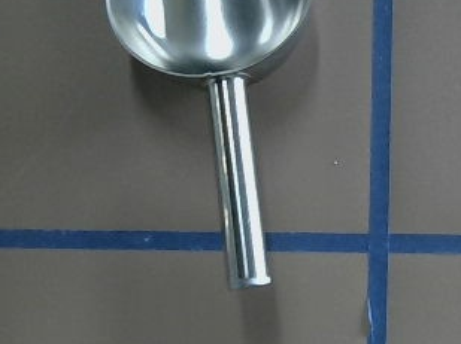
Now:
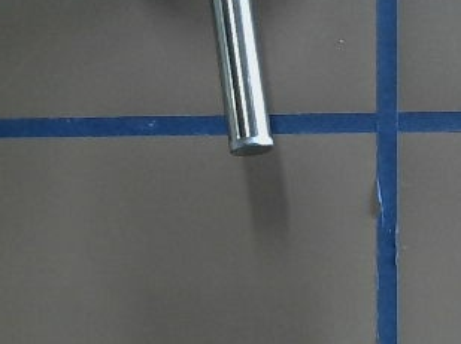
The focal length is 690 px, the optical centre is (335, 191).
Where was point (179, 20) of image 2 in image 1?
[177, 136]
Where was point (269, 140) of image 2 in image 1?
[266, 278]
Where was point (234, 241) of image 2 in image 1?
out of view
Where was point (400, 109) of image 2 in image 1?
[391, 230]
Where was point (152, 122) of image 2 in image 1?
[148, 237]
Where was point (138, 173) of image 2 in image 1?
[132, 286]
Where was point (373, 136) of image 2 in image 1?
[365, 256]
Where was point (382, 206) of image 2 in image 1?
[373, 325]
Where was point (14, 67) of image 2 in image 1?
[10, 178]
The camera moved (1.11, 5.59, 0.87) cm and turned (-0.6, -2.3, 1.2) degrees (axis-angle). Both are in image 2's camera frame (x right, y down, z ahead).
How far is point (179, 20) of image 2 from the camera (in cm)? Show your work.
Match in image 1: (177, 136)
Lens distortion: small
With the camera's turn undone = (177, 136) rotated by (0.6, 2.3, -1.2) degrees = (205, 132)
Parallax in y = 132 - 20 = 112 px
Pixels from centre = 132 - 191 = -59 px
Depth = (focal length * move down - pixels from centre * move ahead) / parallax = (690 * 5.59 - (-59) * 0.87) / 112 = (3857.1 - (-51.33)) / 112 = 3908.43 / 112 = 34.9 cm
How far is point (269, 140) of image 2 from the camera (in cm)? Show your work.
Match in image 1: (266, 278)
Lens distortion: small
With the camera's turn undone = (266, 278) rotated by (0.6, 2.3, -1.2) degrees = (296, 272)
Parallax in y = 272 - 140 = 132 px
Pixels from centre = 272 - 191 = 81 px
Depth = (focal length * move down - pixels from centre * move ahead) / parallax = (690 * 5.59 - 81 * 0.87) / 132 = (3857.1 - 70.47) / 132 = 3786.63 / 132 = 28.7 cm
